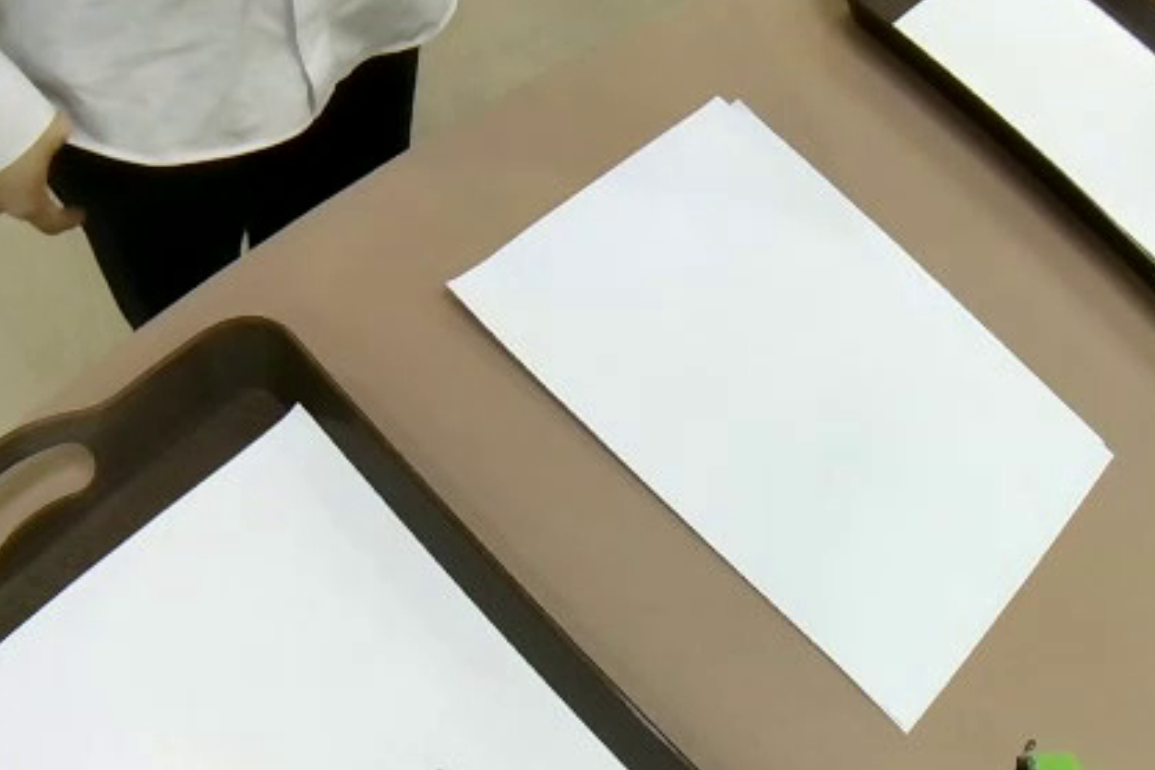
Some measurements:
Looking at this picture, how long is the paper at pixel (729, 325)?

I'd guess 11.8in.

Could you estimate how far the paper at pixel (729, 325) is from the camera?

Roughly 19.6in.

